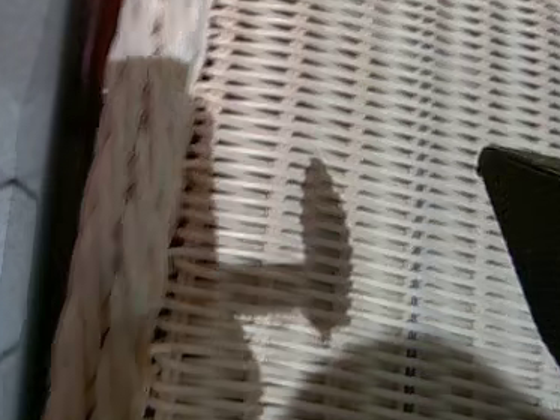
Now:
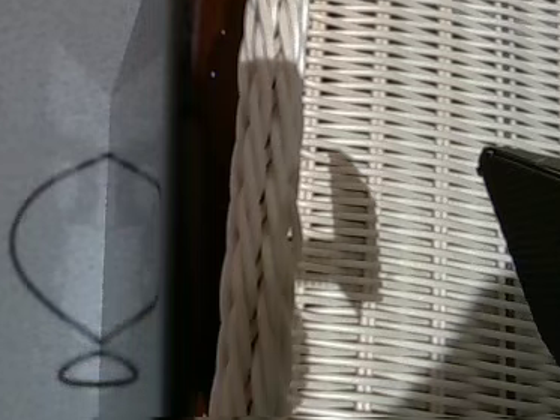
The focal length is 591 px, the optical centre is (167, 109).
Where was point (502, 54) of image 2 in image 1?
[421, 85]
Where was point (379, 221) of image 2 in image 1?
[276, 260]
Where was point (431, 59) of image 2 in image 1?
[347, 83]
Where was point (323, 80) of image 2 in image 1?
[227, 96]
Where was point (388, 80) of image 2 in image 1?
[298, 102]
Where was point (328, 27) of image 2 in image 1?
[237, 38]
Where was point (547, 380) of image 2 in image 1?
out of view
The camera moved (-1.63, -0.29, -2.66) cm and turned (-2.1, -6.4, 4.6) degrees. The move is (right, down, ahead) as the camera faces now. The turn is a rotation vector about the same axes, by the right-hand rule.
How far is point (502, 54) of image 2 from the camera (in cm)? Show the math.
Same point in image 1: (421, 85)
Lens distortion: small
Without the rotation = (421, 85) rotated by (2.1, 6.4, -4.6) degrees = (500, 37)
Shift in y = 37 - 54 = -17 px
Pixels from centre = 37 - 109 = -72 px
Depth = (focal length * move down - pixels from centre * move ahead) / shift = (591 * (-0.29) - (-72) * (-2.66)) / (-17) = (-171.39 - 191.52) / (-17) = -362.91 / (-17) = 21.3 cm
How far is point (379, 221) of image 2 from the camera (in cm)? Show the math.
Same point in image 1: (276, 260)
Lens distortion: small
Without the rotation = (276, 260) rotated by (2.1, 6.4, -4.6) degrees = (356, 229)
Shift in x = 356 - 379 = -23 px
Pixels from centre = 356 - 167 = 189 px
Depth = (focal length * move right - pixels from centre * move ahead) / shift = (591 * (-1.63) - 189 * (-2.66)) / (-23) = (-963.33 - (-502.74)) / (-23) = -460.59 / (-23) = 20.0 cm
